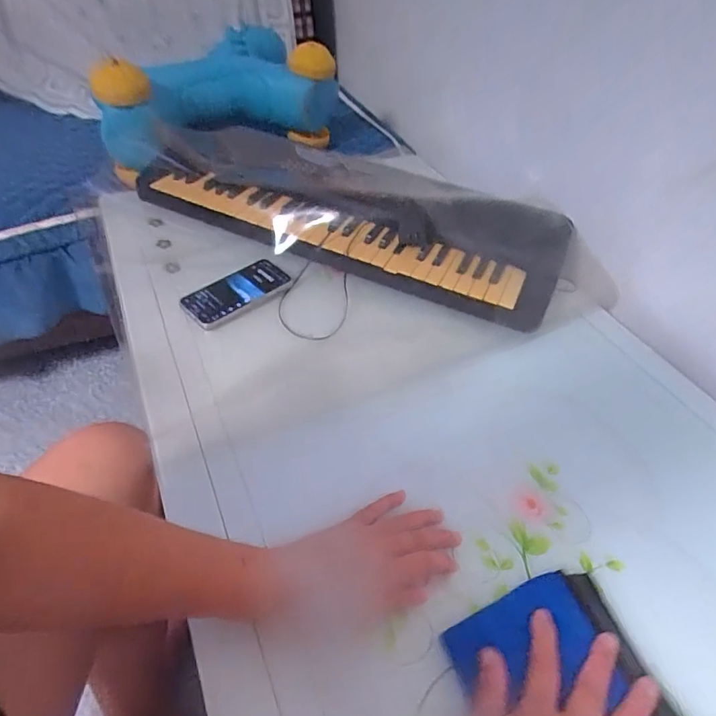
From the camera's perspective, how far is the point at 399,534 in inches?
17.68

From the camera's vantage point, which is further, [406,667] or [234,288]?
[234,288]

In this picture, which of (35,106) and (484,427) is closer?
(484,427)

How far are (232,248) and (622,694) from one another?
757mm

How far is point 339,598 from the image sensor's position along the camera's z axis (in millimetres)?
410

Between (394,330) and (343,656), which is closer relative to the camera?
(343,656)

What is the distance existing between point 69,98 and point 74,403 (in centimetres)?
71.7

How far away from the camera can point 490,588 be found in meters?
0.453

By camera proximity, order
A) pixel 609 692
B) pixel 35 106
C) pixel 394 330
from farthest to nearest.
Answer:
1. pixel 35 106
2. pixel 394 330
3. pixel 609 692

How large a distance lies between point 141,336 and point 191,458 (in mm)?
286

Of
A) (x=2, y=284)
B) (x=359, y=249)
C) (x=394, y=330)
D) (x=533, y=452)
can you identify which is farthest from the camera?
(x=2, y=284)

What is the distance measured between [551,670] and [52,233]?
1.020m

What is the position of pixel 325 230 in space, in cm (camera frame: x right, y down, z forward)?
(-5.3, -20.9, 77.5)

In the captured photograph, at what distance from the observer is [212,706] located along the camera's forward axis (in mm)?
363

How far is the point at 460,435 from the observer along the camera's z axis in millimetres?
581

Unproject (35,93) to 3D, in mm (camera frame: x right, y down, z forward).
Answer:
(-755, -619, 1103)

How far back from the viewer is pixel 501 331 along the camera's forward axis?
693mm

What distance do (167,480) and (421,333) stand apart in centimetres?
38.7

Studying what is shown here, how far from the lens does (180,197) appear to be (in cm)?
84.1

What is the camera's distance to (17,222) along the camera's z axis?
34.57 inches

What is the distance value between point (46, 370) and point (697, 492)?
1.347 m

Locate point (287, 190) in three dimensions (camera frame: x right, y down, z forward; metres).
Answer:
(-0.124, -0.295, 0.830)

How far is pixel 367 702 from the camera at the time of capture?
378 millimetres
